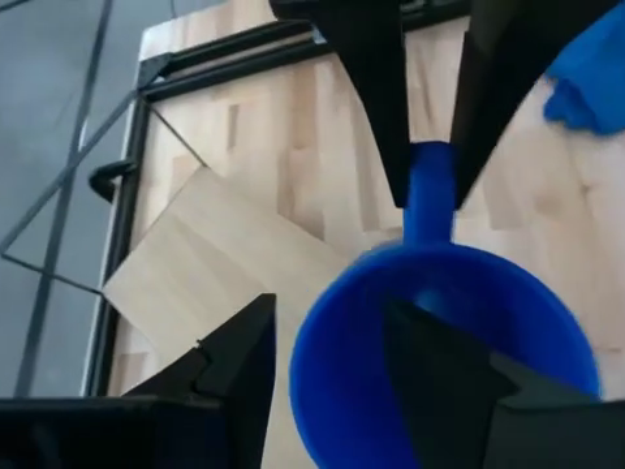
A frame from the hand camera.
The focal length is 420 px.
(1) Which way should the gripper drift, right or left, to steer clear of the blue mug at pixel column 465, row 284?
Solution: left
(2) Sweeping your gaze down the frame from its upper edge, which would you notice first, the handle at pixel column 431, row 203 or the blue mug at pixel column 465, row 284?
Solution: the handle
